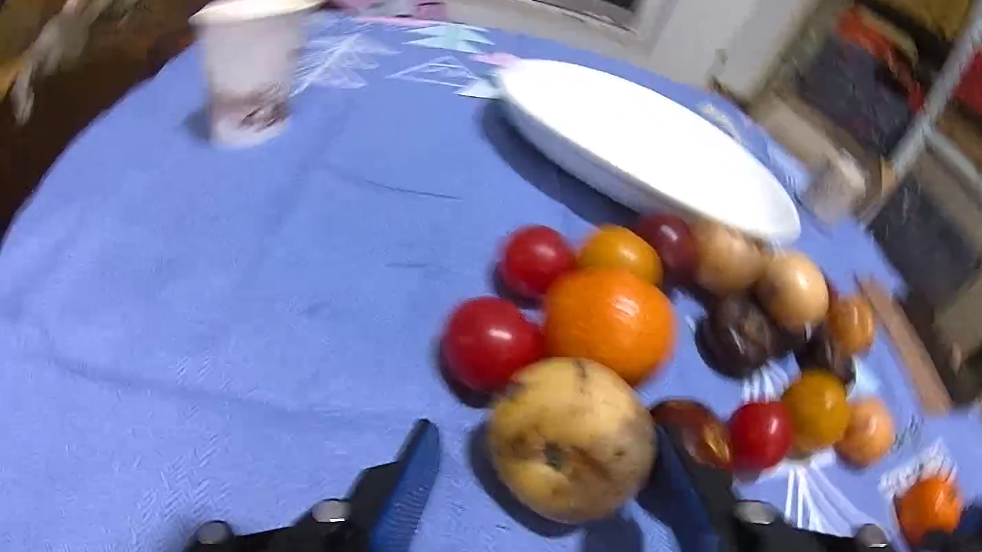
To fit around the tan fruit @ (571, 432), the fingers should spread 4.4 centimetres.
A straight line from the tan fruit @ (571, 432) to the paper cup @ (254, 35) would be 22.8 centimetres long.
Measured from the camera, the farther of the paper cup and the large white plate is the large white plate.
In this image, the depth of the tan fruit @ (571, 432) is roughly 9.8 centimetres.
